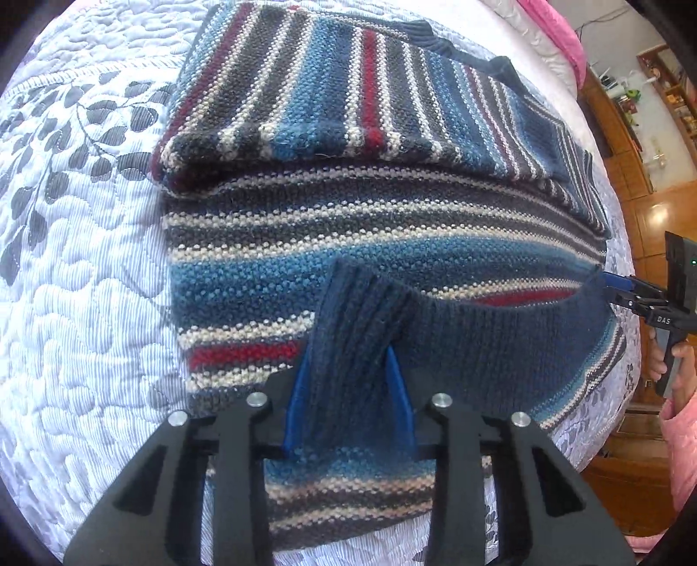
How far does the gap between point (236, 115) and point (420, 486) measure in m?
0.24

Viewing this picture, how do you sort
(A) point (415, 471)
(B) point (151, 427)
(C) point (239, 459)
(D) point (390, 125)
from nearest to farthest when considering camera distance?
(C) point (239, 459)
(B) point (151, 427)
(A) point (415, 471)
(D) point (390, 125)

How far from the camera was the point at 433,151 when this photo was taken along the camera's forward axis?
0.14m

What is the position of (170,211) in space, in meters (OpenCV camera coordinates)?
(-0.092, -0.038, 0.110)

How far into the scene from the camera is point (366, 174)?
141 millimetres

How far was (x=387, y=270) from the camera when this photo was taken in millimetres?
137

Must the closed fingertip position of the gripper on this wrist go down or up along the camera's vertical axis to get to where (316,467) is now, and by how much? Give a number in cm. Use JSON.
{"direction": "down", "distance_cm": 5.4}

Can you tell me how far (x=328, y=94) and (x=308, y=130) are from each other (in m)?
0.04

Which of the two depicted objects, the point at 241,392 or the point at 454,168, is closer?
the point at 241,392

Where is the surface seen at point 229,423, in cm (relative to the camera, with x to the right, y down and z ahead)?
(-3.5, 4.0, 6.4)

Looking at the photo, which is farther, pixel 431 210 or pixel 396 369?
pixel 431 210

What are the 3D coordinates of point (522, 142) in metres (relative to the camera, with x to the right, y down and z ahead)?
(0.179, -0.149, 0.202)

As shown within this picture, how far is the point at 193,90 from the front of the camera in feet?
0.33

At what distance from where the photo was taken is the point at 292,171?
0.422 ft

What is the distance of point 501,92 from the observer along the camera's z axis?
0.636 ft

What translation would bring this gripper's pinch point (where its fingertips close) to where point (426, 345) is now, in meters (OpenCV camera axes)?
(0.041, -0.003, 0.004)

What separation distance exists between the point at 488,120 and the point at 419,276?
0.17m

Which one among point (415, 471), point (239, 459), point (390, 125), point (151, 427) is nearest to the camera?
point (239, 459)

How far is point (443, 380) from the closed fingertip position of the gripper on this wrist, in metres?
0.06

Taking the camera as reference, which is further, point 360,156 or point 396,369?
point 360,156

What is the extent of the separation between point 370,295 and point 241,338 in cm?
6.3

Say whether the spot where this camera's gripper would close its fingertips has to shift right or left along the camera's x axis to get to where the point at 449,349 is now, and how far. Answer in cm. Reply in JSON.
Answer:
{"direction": "right", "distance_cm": 5.7}

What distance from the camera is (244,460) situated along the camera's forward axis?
52mm

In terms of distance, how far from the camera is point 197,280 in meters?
0.11

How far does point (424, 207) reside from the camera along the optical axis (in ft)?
0.49

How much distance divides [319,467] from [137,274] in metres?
0.13

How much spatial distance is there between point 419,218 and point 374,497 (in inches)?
6.37
